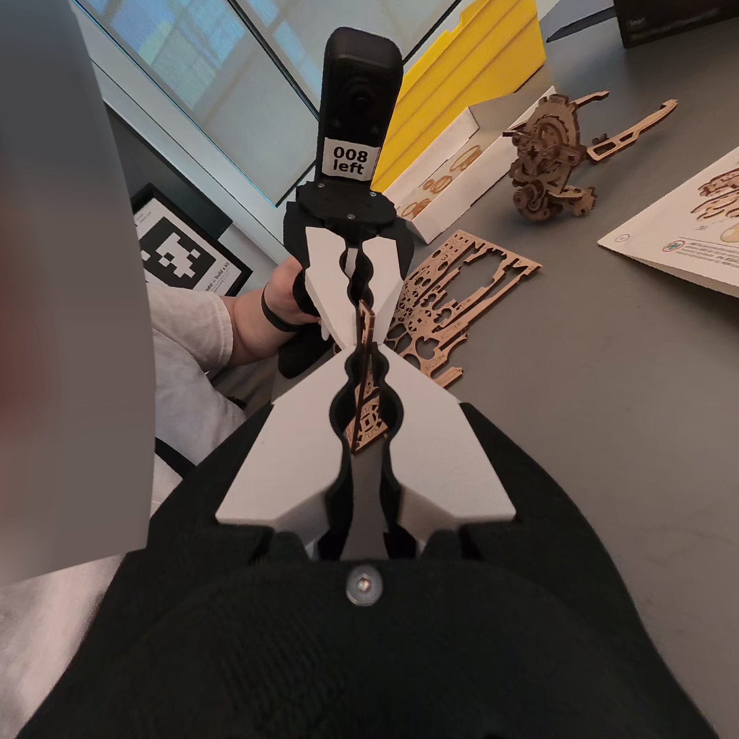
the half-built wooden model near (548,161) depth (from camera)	0.203m.
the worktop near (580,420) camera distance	0.142m.
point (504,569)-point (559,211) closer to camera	Point (504,569).
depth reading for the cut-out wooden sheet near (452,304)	0.250m.
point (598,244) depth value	0.191m.
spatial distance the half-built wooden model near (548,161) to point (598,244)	0.065m.
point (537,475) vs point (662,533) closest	Point (537,475).
